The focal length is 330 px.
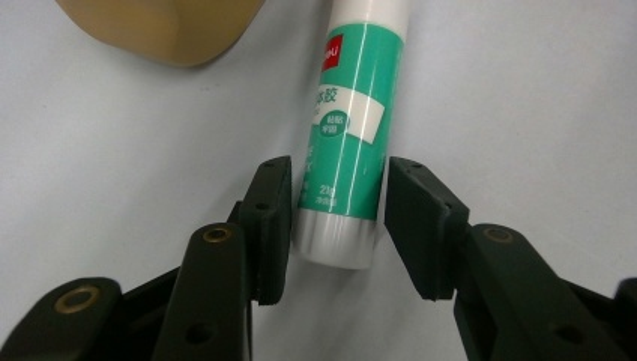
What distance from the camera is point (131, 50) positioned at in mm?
101

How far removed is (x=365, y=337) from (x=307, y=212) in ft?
0.17

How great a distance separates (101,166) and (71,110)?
2.2cm

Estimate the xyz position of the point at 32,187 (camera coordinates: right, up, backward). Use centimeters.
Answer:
(-9.7, -0.2, -10.9)

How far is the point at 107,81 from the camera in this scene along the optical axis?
0.11 metres

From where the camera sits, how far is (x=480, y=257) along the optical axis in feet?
0.21

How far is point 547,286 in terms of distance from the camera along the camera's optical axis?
56mm

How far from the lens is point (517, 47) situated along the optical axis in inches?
4.90

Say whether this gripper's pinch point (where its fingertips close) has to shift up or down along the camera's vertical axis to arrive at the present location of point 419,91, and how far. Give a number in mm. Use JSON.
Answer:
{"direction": "up", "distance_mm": 41}

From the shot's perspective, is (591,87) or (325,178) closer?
(325,178)

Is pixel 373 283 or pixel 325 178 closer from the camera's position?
pixel 325 178

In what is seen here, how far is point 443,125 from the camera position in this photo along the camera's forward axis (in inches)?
4.71

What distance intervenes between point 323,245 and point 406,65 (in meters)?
0.07

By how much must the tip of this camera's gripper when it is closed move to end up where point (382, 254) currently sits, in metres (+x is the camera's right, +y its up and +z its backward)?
(0.013, -0.018, -0.001)

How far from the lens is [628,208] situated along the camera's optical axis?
12.2 cm

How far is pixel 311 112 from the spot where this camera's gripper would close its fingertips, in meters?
0.04

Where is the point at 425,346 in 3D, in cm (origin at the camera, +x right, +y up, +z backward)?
(3.7, -5.8, -11.3)

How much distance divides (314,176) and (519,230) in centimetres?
8.1

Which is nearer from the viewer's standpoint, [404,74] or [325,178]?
[325,178]

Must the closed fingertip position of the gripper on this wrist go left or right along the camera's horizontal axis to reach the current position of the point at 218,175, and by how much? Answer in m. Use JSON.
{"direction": "left", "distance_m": 0.044}

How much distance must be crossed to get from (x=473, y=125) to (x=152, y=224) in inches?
4.72

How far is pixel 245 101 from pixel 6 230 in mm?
90

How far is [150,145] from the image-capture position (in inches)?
4.44

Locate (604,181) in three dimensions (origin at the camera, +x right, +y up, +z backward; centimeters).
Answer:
(10.8, 0.0, -12.2)

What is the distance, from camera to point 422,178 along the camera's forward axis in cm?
8.5
